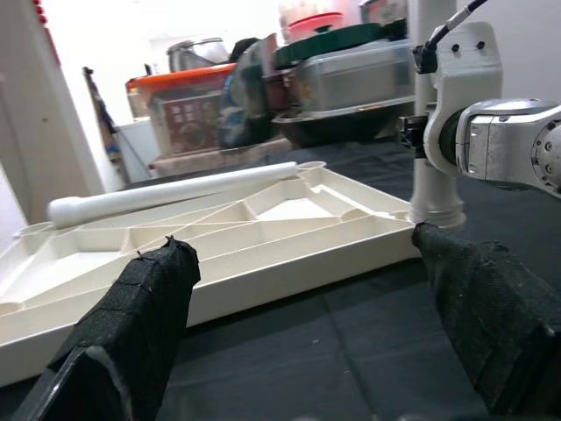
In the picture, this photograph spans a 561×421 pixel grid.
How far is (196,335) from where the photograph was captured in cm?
26.1

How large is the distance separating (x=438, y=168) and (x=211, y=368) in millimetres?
220

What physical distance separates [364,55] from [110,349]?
88.4cm

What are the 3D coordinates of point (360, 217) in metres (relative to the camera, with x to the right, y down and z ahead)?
(0.072, 0.006, 0.344)

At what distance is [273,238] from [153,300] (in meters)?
0.296

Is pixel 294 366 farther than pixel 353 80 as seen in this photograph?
No

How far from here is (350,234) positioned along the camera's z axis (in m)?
0.329

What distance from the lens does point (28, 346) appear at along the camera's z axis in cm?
22.8

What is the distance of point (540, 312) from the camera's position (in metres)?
0.062

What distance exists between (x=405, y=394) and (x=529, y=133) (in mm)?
161

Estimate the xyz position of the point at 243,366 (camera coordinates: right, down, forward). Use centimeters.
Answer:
(-2.7, 9.8, 22.5)

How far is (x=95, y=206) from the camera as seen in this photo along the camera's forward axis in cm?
48.3

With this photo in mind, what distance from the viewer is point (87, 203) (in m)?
0.486

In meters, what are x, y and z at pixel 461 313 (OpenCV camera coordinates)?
(0.040, 0.024, 0.082)

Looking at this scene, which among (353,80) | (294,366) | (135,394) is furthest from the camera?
(353,80)

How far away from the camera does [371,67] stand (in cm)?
84.4

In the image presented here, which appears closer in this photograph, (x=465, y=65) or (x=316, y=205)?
(x=465, y=65)

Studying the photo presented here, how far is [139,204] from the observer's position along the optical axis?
0.479 meters

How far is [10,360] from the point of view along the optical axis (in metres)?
0.225

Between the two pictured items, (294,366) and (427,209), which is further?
(427,209)

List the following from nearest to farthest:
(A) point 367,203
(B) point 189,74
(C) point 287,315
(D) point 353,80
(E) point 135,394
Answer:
(E) point 135,394 < (C) point 287,315 < (A) point 367,203 < (D) point 353,80 < (B) point 189,74

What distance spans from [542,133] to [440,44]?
0.099 metres

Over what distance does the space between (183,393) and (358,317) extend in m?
0.124
